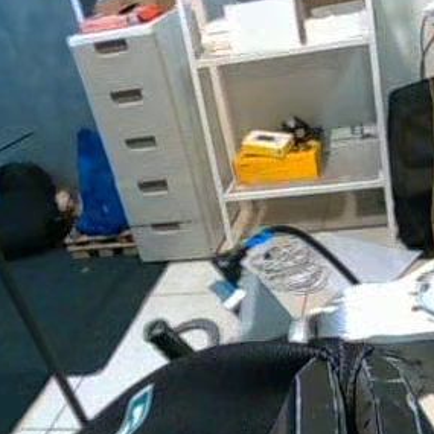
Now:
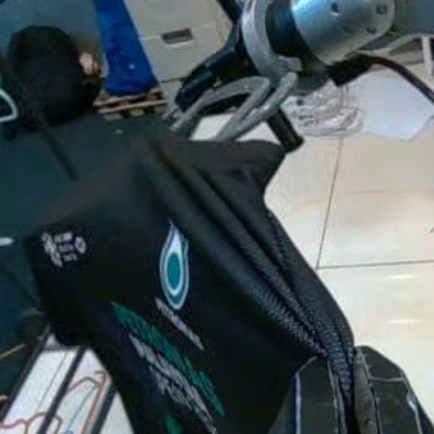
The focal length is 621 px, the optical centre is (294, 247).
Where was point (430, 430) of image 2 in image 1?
on the gripper
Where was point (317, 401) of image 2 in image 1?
on the gripper
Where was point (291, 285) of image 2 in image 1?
on the gripper
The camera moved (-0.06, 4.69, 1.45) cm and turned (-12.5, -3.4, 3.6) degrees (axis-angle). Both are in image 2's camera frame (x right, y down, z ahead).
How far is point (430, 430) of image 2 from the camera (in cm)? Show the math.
Same point in image 1: it moves with the camera, so can't triangulate
Depth ≈ 8.2 cm
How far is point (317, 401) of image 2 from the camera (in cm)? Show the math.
Same point in image 1: it moves with the camera, so can't triangulate
Depth ≈ 8.3 cm
